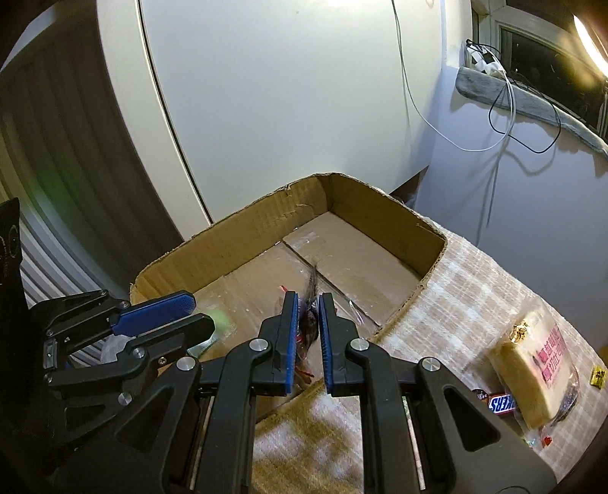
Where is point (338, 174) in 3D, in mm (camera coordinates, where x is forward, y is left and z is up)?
(258, -38, 75)

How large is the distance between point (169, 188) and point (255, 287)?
13.5 cm

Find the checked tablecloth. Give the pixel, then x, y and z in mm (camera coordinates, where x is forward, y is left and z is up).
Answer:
(475, 289), at (201, -183, -53)

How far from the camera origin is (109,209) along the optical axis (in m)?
0.261

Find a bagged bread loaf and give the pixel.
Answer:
(532, 365)

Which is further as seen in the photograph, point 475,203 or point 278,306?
point 475,203

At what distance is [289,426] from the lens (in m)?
0.141

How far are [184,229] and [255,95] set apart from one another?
167mm

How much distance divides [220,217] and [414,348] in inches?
10.01

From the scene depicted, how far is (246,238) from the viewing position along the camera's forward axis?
0.808 feet

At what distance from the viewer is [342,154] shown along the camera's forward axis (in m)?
0.359

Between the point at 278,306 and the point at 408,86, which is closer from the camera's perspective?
the point at 278,306

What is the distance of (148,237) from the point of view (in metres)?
0.329

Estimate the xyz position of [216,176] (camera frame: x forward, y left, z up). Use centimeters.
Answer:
(24.1, 9.8, 7.1)

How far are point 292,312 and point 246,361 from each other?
35 mm

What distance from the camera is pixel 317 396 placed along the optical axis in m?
0.157

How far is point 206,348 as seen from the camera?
0.186 meters

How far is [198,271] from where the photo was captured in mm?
225

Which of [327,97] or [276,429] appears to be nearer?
[276,429]

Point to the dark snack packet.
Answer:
(311, 304)
